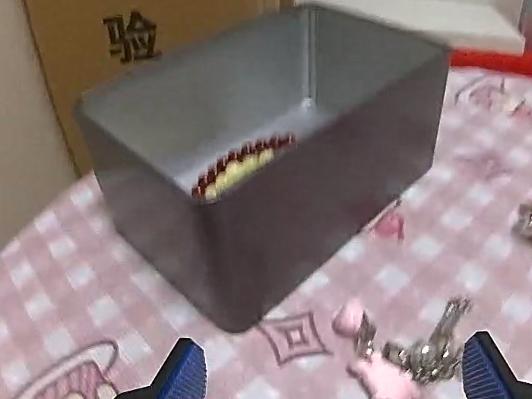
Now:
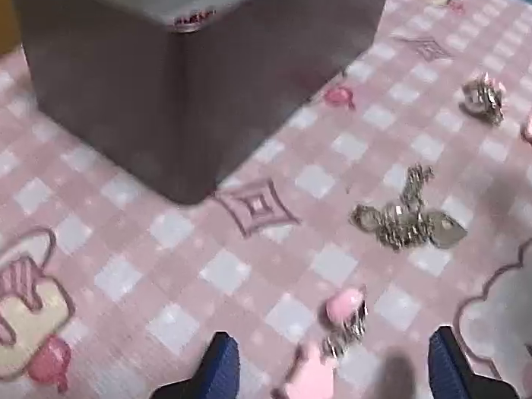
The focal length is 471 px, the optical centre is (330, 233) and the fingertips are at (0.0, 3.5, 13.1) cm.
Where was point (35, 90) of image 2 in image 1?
[110, 213]
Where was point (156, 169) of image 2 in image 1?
[207, 300]
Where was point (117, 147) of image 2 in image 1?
[178, 274]
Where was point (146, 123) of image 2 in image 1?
[194, 263]
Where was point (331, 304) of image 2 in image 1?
out of view
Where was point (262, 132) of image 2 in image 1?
[311, 264]
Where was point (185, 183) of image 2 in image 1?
[230, 315]
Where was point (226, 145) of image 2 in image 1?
[268, 283]
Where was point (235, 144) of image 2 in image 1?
[281, 278]
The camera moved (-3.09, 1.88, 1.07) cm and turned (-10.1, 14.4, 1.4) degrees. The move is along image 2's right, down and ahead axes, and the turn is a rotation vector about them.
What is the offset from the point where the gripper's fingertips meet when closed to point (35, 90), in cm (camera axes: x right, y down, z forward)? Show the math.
Same point in image 1: (110, 213)
Lens distortion: too large to triangulate
Depth ≈ 15.5 cm
Right of the camera ≈ -11.8 cm
Down from the camera ≈ -5.7 cm
Offset = (right, down, depth) − fingertips = (-11.8, -5.7, 15.5) − (0.0, 3.5, 13.1) = (-11.8, -9.2, 2.4) cm
Between the fingers? no
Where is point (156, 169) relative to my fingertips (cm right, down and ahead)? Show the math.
Same point in image 1: (207, 300)
Lens distortion: small
With the camera's turn undone = (207, 300) rotated by (10.1, -14.4, -1.4) degrees = (71, 224)
Disparity in x = 71 − 156 = -85 px
Pixels from centre = 71 − 330 = -259 px
Depth = (focal length × move right − pixels from centre × move ahead) / disparity = (471 × (-3.09) − (-259) × 1.07) / (-85) = (-1455.39 − (-277.13)) / (-85) = -1178.26 / (-85) = 13.9 cm
Right of the camera ≈ -5.4 cm
Down from the camera ≈ -2.0 cm
Offset = (right, down, depth) − fingertips = (-5.4, -2.0, 13.9) − (0.0, 3.5, 13.1) = (-5.4, -5.5, 0.8) cm
Between the fingers? no
